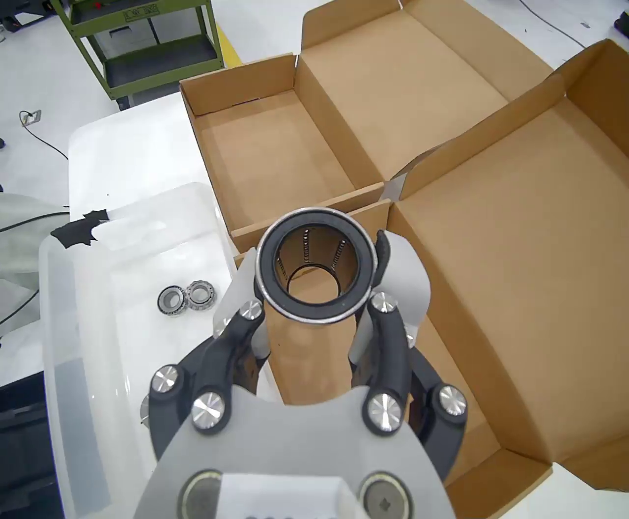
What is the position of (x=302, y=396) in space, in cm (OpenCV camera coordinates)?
(-0.4, 17.1, 26.8)

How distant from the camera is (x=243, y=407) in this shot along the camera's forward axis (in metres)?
0.060

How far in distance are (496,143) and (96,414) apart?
21.91 inches

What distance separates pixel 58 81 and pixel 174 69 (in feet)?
3.300

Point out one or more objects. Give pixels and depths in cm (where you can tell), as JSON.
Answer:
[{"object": "cylindrical linear bearing", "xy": [314, 266]}, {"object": "green cart", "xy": [148, 44], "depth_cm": 135.4}]

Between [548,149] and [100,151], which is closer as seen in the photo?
[548,149]

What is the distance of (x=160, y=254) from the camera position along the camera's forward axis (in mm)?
339

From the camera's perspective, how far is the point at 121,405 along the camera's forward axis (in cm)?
26.6

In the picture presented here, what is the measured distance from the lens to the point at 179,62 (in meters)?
1.300

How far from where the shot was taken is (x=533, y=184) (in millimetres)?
222

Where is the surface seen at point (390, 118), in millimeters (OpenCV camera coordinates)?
(119, -184, 325)

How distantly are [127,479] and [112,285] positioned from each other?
236mm

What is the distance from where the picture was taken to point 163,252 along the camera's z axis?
34.0cm

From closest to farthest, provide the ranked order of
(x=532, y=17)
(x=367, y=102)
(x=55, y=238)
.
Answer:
1. (x=55, y=238)
2. (x=367, y=102)
3. (x=532, y=17)

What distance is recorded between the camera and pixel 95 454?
0.245m

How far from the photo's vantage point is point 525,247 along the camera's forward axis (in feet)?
0.721

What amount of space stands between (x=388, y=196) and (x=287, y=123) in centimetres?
24.8

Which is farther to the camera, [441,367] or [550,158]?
[441,367]
